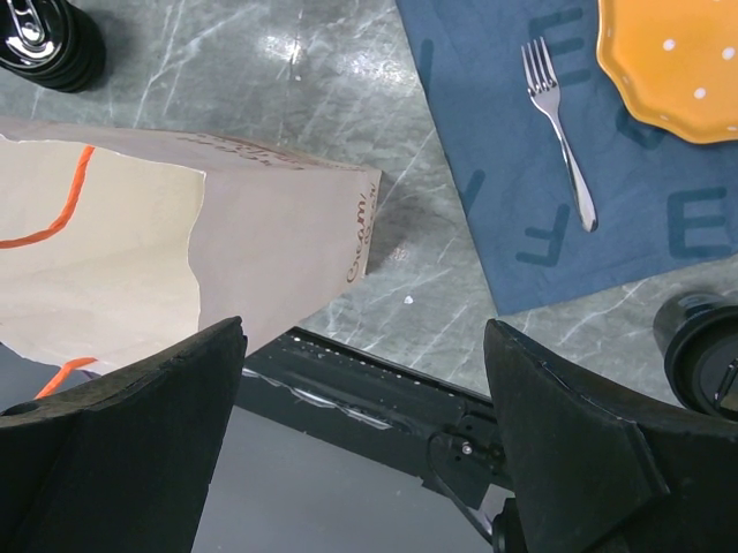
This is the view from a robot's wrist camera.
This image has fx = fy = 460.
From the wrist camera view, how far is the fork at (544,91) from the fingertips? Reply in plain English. Measured from the fingertips, the fork is 0.321 m away.
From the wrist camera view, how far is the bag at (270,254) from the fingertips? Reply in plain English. Measured from the fingertips, the bag is 0.133 m away.
